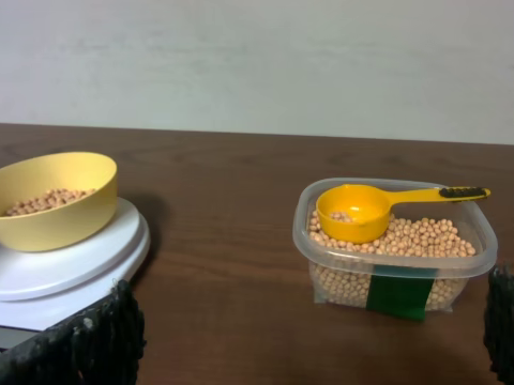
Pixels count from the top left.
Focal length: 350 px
how far do the fingers have to go forward to get to the yellow scoop seen at column 365, row 202
Answer: Around 218 millimeters.
how far left-right is the yellow scoop seen at column 365, row 202 relative to the hand
Answer: 56 millimeters to the right.
Give me the side offset to the scale seen at column 27, row 288, measured from the fingertips.
Answer: 213 millimeters to the left.
How far does the bowl seen at column 46, row 230 sit to either side of the jaws?
Answer: 207 millimeters to the left.
